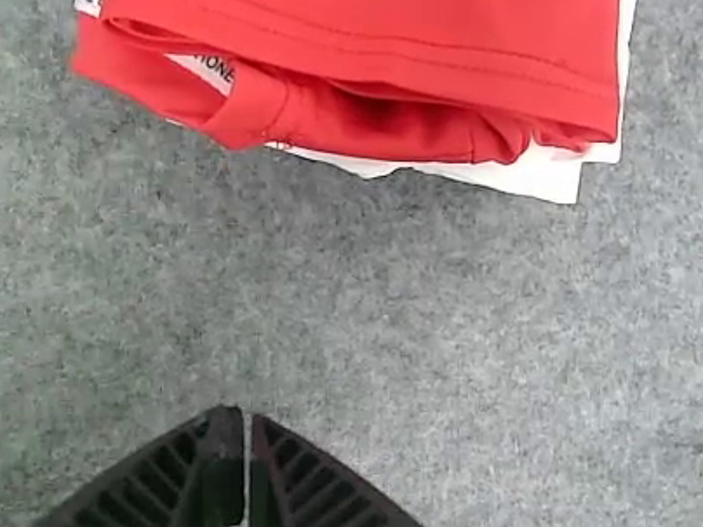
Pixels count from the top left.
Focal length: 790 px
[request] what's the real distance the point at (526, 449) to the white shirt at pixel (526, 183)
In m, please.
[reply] approx 0.093 m
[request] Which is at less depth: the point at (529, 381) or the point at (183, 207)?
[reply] Closer: the point at (183, 207)
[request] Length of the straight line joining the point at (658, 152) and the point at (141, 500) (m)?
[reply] It's about 0.242 m.
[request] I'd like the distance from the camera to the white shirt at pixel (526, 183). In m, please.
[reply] Looks like 0.271 m.
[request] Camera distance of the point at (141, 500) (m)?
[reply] I'd say 0.104 m.
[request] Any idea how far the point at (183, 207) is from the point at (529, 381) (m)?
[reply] It's about 0.134 m.
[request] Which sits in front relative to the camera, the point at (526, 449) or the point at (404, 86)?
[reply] It looks like the point at (404, 86) is nearer.
